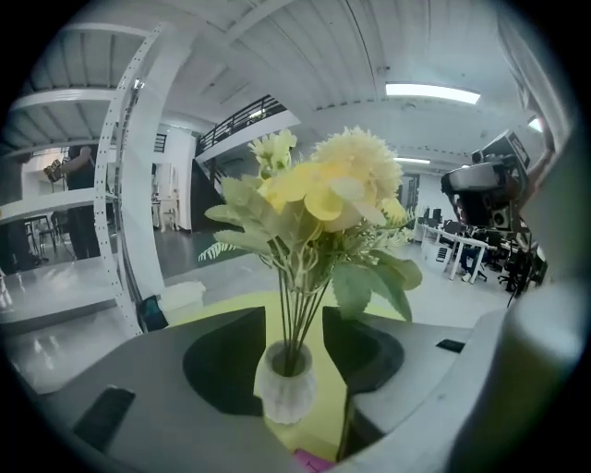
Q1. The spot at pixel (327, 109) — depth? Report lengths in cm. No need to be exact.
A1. I'd estimate 211 cm.

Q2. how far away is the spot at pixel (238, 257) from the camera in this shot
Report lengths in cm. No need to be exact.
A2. Somewhere near 173 cm.

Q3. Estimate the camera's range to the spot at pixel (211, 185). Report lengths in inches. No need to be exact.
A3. Maybe 176 in.

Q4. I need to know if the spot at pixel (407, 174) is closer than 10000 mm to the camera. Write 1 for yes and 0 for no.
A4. 1

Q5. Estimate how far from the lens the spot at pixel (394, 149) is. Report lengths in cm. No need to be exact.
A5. 314 cm, roughly.

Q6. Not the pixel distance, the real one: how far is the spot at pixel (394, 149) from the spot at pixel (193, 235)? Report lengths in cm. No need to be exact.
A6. roughly 564 cm

